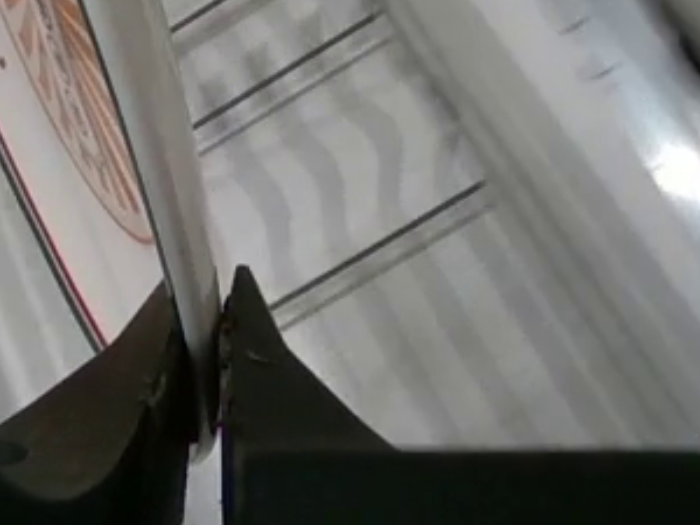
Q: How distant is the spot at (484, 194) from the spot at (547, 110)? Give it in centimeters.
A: Approx. 5.4 cm.
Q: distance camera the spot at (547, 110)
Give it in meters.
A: Approx. 0.472 m.
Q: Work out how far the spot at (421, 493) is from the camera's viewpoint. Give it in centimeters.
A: Approx. 3.5 cm.
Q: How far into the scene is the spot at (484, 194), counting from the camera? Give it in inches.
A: Approx. 18.4 in.
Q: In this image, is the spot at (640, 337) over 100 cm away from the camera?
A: Nope.
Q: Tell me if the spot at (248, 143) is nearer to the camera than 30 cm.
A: Nope.
